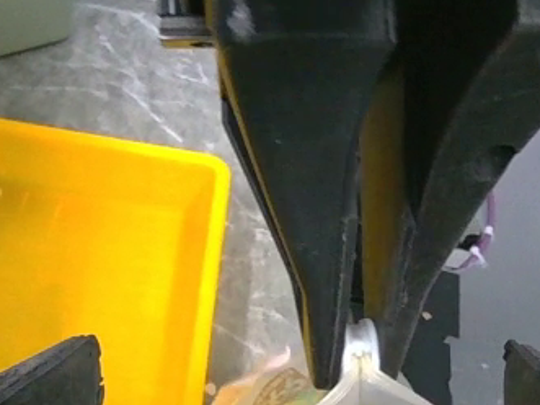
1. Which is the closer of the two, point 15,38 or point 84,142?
point 84,142
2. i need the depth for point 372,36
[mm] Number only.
92
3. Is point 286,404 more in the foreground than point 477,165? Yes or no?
No
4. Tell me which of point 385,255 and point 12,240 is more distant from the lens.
point 12,240
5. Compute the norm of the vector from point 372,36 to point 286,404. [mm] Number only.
165
